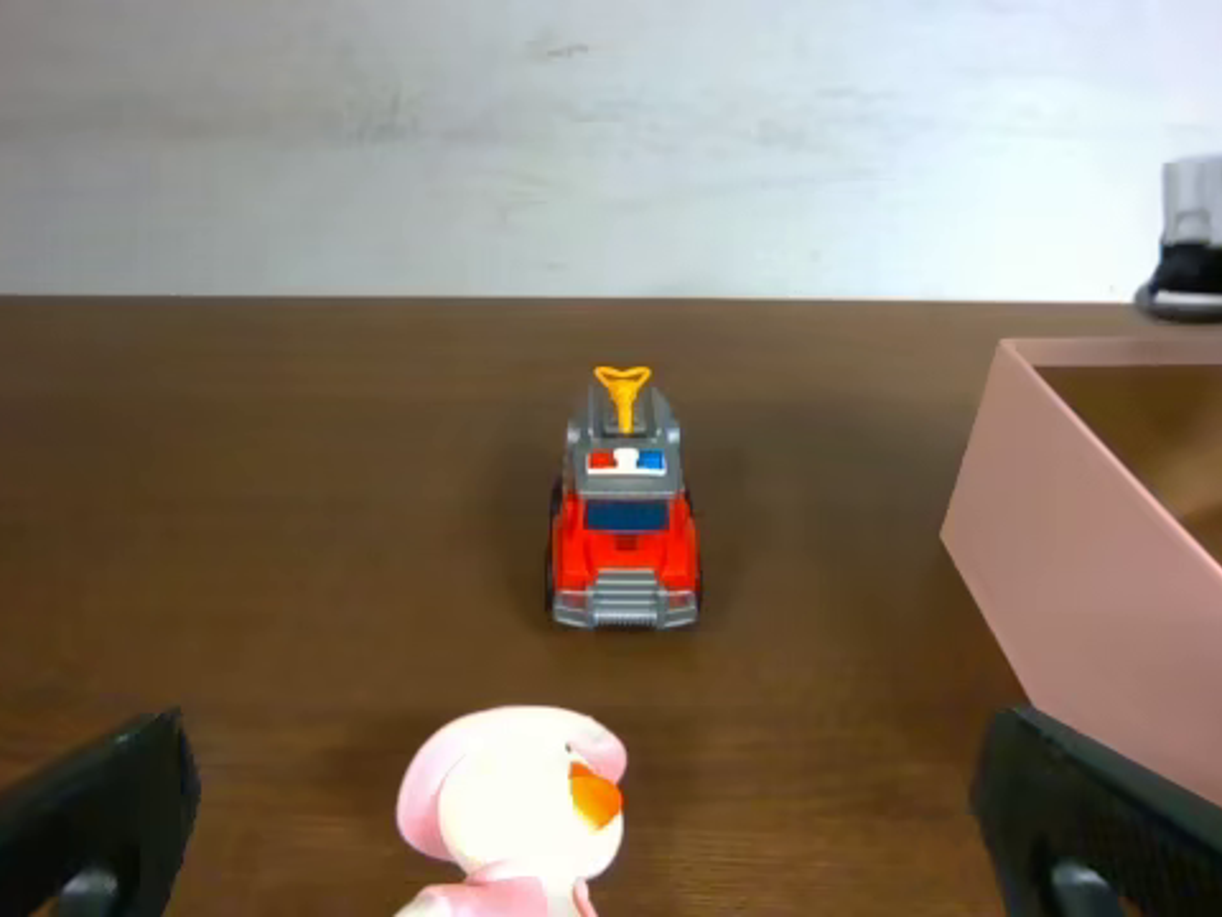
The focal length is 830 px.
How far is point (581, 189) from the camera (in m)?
0.587
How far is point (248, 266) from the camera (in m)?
0.625
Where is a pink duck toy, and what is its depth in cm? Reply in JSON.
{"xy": [512, 798], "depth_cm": 22.9}
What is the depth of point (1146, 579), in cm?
24.6
